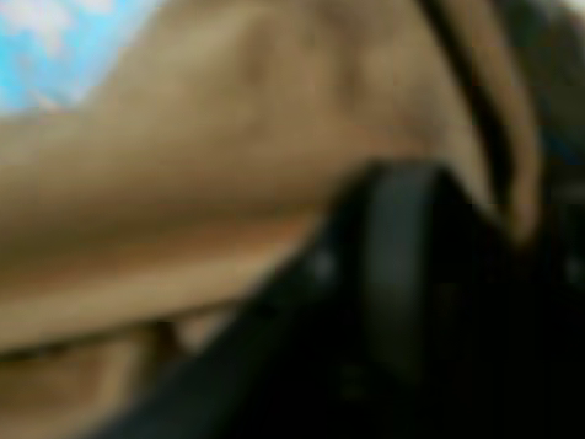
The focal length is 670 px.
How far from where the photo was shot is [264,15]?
13.8 centimetres

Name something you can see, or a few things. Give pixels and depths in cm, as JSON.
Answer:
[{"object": "t-shirt", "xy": [176, 167], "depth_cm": 14.3}]

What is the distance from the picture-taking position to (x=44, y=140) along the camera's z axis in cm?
16.2

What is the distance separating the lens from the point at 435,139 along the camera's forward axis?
11.5 cm

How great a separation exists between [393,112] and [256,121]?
2.8 centimetres

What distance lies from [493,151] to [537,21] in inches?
1.24

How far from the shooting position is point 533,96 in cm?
11.0

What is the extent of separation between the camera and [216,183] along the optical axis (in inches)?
5.50

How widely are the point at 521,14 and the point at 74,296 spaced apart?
0.359 feet

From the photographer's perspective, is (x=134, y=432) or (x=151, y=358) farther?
(x=151, y=358)

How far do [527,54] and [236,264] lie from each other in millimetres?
68

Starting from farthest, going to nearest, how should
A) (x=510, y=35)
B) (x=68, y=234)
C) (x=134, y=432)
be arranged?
(x=68, y=234)
(x=510, y=35)
(x=134, y=432)

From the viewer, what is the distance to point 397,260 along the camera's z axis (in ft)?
0.284

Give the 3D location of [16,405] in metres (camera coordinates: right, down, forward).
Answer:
(-0.058, 0.041, 0.165)

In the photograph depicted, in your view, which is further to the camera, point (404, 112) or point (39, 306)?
point (39, 306)

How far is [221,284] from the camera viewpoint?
0.456ft

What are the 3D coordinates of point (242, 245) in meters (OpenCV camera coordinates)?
(-0.009, 0.005, 0.139)

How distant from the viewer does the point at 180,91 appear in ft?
0.473
